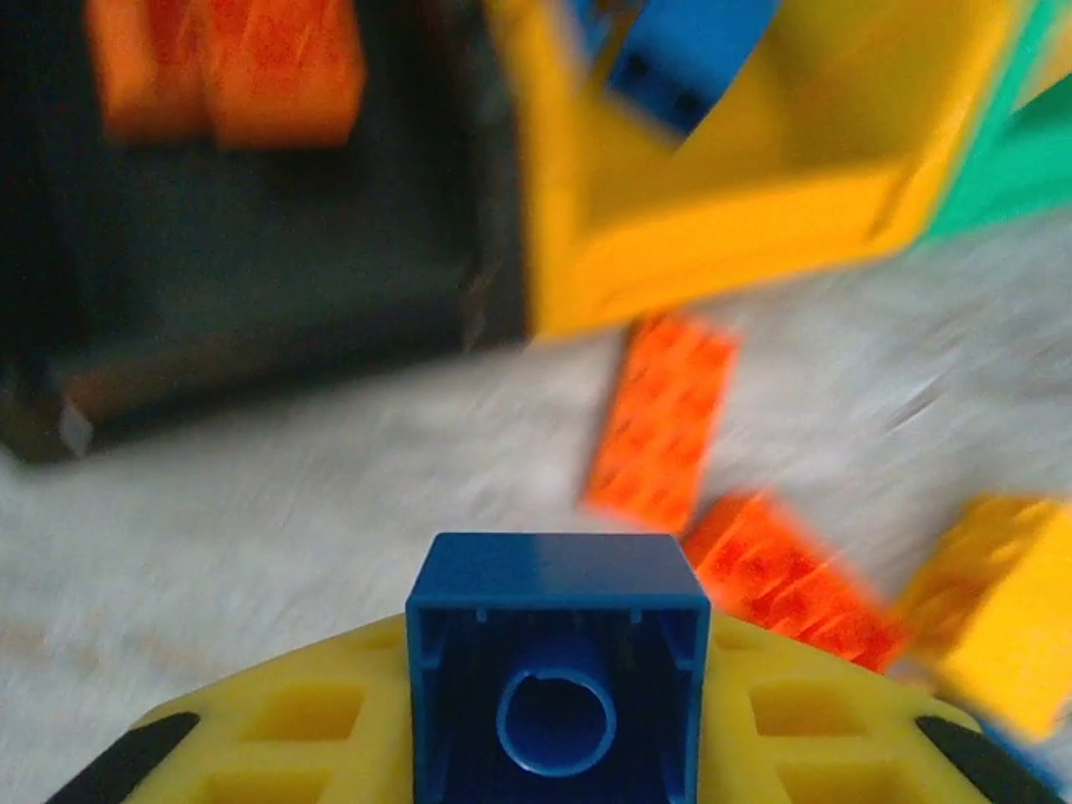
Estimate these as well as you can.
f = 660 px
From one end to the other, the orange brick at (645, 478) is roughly 61mm.
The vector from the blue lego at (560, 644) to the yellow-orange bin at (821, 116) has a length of 192mm.
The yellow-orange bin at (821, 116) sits 203mm from the camera.
